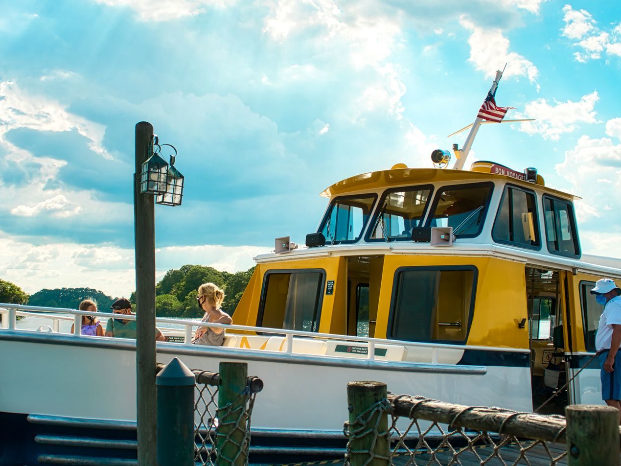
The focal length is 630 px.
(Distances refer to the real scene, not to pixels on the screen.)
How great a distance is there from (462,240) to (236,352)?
3707 millimetres

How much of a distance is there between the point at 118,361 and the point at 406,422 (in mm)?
3406

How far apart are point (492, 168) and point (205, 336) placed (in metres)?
4.51

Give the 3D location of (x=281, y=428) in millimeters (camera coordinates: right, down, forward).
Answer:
(-305, 2018, 6473)

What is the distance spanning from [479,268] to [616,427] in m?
5.89

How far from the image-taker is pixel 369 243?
8.78 meters

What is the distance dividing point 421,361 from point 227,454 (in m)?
4.43

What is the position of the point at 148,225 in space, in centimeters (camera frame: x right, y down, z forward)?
(-126, -6, 481)

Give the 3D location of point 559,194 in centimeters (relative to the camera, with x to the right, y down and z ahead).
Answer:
(360, -55, 955)

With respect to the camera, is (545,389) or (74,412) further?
(545,389)

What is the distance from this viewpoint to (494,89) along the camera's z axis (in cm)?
1115

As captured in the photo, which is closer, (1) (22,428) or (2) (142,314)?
(2) (142,314)

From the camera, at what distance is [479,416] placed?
2454mm

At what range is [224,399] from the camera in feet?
12.3

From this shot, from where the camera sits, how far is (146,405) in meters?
4.73

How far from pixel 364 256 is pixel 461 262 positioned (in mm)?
1589

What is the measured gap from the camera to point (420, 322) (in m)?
8.00

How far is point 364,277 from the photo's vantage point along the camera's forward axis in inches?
384

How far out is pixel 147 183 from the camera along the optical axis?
4.68 m

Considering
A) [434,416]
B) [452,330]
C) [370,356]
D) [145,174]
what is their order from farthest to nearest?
[452,330] > [370,356] > [145,174] > [434,416]

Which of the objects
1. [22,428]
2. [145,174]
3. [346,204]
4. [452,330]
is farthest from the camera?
[346,204]

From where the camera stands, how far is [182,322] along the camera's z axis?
5754 millimetres

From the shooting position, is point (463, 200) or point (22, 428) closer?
point (22, 428)
